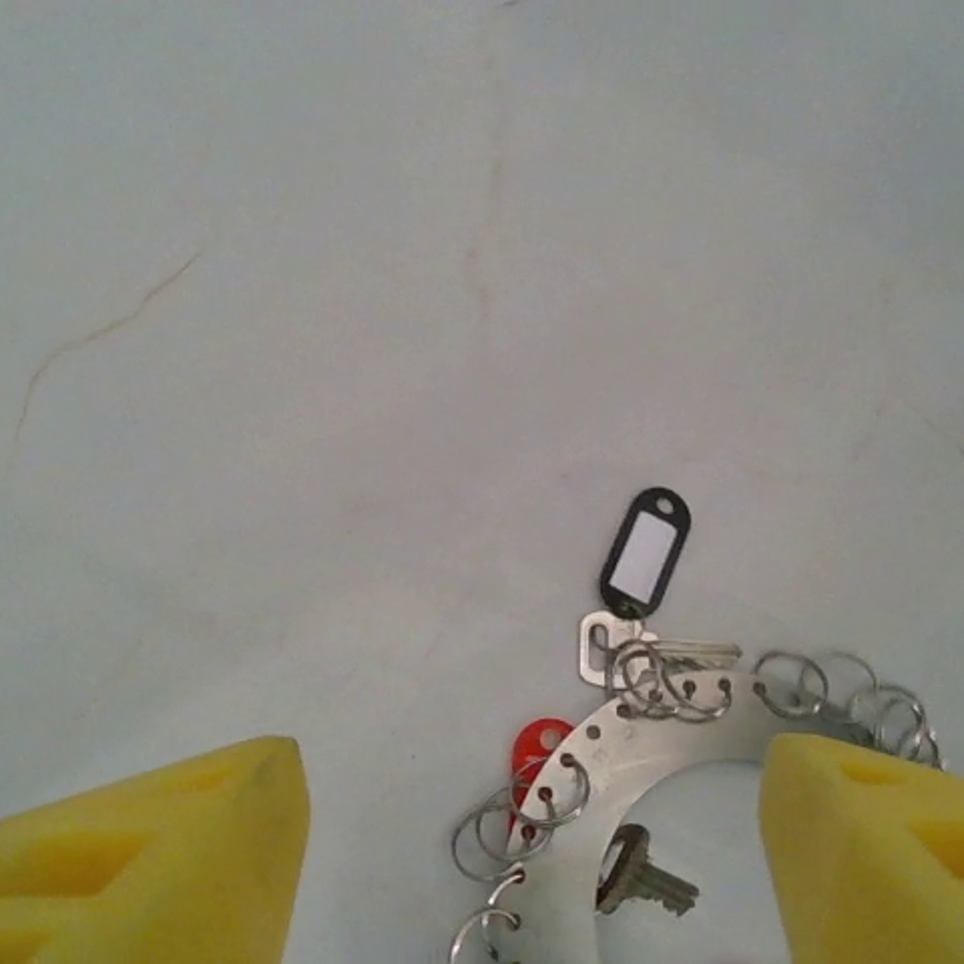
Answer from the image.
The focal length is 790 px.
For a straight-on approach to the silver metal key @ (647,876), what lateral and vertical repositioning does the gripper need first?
34 millimeters right, 125 millimeters down.
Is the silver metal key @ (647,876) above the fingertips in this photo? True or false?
False.
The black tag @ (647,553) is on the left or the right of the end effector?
Right.
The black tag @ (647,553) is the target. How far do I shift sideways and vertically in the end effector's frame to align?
39 millimeters right, 63 millimeters down.
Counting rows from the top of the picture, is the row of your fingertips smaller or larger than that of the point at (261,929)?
Smaller.
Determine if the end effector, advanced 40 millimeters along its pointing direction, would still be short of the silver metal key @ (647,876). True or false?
True.
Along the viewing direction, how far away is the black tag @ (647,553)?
262 millimeters.
